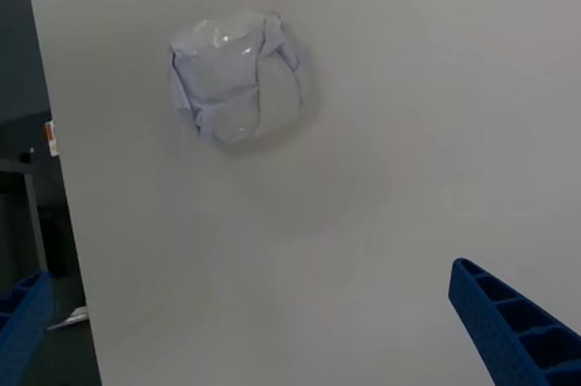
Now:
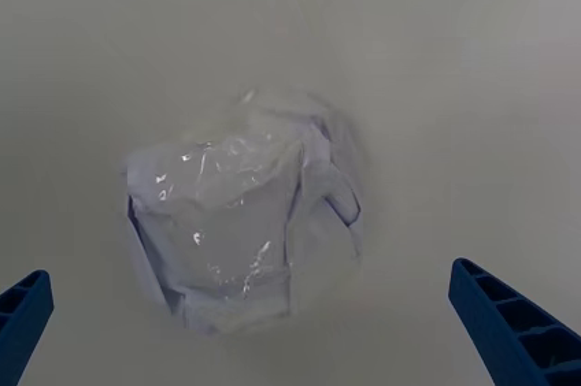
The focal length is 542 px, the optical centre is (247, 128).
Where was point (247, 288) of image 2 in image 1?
[236, 96]
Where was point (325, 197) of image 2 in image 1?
[278, 50]
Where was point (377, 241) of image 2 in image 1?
[320, 112]
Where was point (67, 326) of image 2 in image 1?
[123, 169]
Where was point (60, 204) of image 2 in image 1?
[122, 94]
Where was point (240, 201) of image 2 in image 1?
[233, 43]
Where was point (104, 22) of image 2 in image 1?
out of view
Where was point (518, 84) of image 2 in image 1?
[405, 19]
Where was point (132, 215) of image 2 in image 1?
[174, 65]
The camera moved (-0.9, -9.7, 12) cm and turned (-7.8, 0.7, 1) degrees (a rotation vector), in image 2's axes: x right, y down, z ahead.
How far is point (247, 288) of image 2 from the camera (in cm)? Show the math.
In image 1: (236, 96)
Lens distortion: small
With the camera's turn undone = (236, 96) rotated by (7.8, -0.7, -1) degrees = (228, 21)
Shift in y = 21 - 288 = -267 px
Pixels from centre = 21 - 128 = -107 px
Depth = (focal length * move down - pixels from centre * move ahead) / shift = (542 * (-9.7) - (-107) * 12) / (-267) = (-5257.4 - (-1284)) / (-267) = -3973.4 / (-267) = 14.9 cm
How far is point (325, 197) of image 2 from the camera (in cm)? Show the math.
In image 1: (278, 50)
Lens distortion: small
With the camera's turn undone = (278, 50) rotated by (7.8, -0.7, -1) degrees = (270, -28)
Shift in y = -28 - 197 = -225 px
Pixels from centre = -28 - 128 = -156 px
Depth = (focal length * move down - pixels from centre * move ahead) / shift = (542 * (-9.7) - (-156) * 12) / (-225) = (-5257.4 - (-1872)) / (-225) = -3385.4 / (-225) = 15.0 cm
